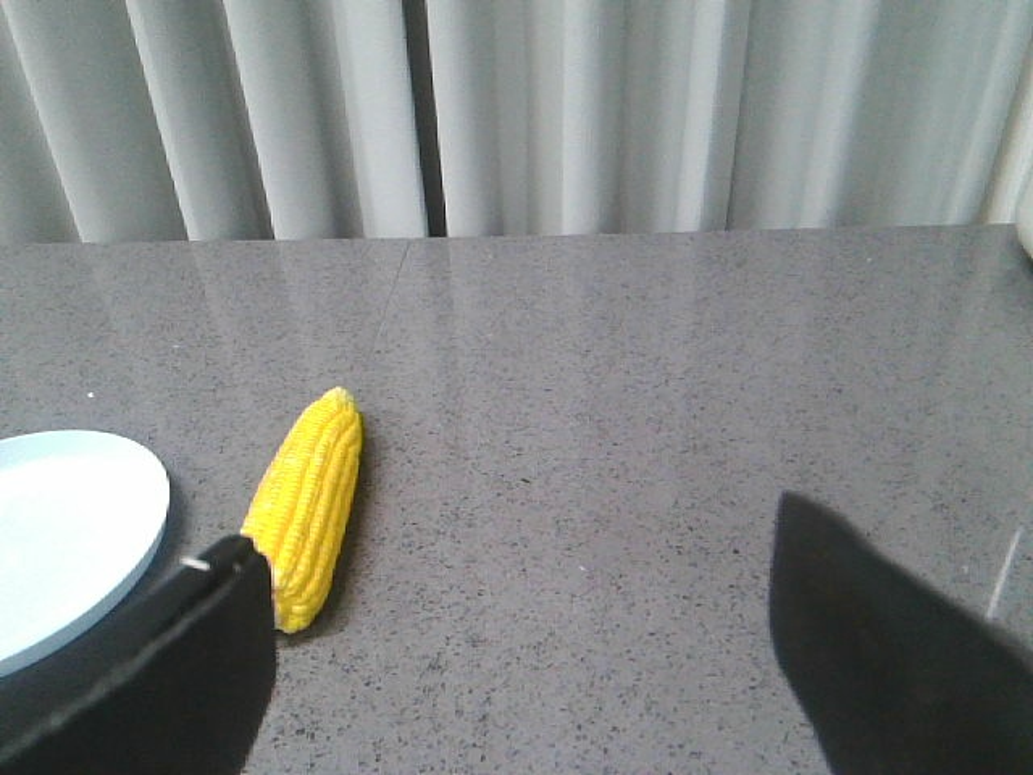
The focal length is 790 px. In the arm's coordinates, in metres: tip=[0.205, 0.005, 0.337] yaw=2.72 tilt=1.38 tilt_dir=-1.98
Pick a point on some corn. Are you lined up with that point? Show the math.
Corn: at (296, 520)
Where the gripper would land, going straight down: below the picture
Offset right in the picture ≈ -0.124 m
Offset up in the picture ≈ 0.212 m
Picture right, in the arm's axes = (cos(yaw), sin(yaw)) = (cos(2.72), sin(2.72)) = (-0.912, 0.409)
Picture up, in the arm's axes = (-sin(yaw), cos(yaw)) = (-0.409, -0.912)
Move = offset right × picture right + offset up × picture up = -0.124 × (-0.912, 0.409) + 0.212 × (-0.409, -0.912) = (0.026, -0.244) m
New position = tip + move = (0.205, 0.005) + (0.026, -0.244) = (0.231, -0.239) m
Length of the move = √(0.026² + (-0.244)²) = 0.245 m
Lined up (within 0.02 m)? 0.245 ≥ 0.02, so no
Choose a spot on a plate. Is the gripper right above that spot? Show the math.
Plate: at (84, 493)
Where the gripper would land, going straight down: below the picture
Offset right in the picture ≈ -0.277 m
Offset up in the picture ≈ 0.285 m
Picture right, in the arm's axes = (cos(yaw), sin(yaw)) = (cos(2.72), sin(2.72)) = (-0.912, 0.409)
Picture up, in the arm's axes = (-sin(yaw), cos(yaw)) = (-0.409, -0.912)
Move = offset right × picture right + offset up × picture up = -0.277 × (-0.912, 0.409) + 0.285 × (-0.409, -0.912) = (0.136, -0.373) m
New position = tip + move = (0.205, 0.005) + (0.136, -0.373) = (0.341, -0.368) m
Length of the move = √(0.136² + (-0.373)²) = 0.397 m
Lined up (within 0.02 m)? 0.397 ≥ 0.02, so no
